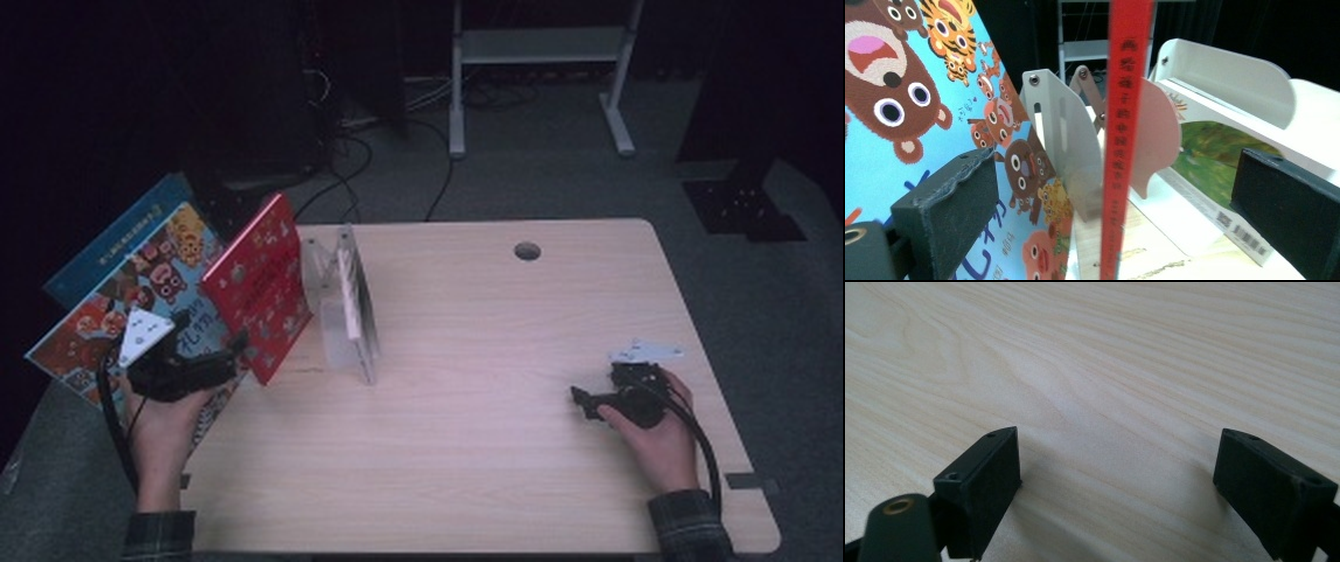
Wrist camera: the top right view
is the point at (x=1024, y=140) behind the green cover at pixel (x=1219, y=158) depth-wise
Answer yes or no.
No
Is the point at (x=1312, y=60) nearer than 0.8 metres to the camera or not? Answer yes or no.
No
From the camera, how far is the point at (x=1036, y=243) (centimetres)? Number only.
18.8
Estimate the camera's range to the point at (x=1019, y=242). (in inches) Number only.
6.6
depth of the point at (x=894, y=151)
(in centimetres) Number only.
9.7
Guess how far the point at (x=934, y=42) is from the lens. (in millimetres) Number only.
129
